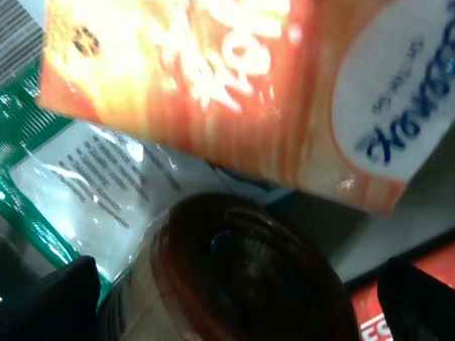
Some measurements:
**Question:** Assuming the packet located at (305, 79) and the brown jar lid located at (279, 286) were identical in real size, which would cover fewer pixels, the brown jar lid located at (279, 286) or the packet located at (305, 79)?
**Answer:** the brown jar lid

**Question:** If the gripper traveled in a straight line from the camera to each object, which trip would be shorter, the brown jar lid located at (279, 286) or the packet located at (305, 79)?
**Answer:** the packet

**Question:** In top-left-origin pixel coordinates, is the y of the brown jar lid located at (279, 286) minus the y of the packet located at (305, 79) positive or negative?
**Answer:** positive

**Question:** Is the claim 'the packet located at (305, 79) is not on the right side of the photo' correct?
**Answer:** no

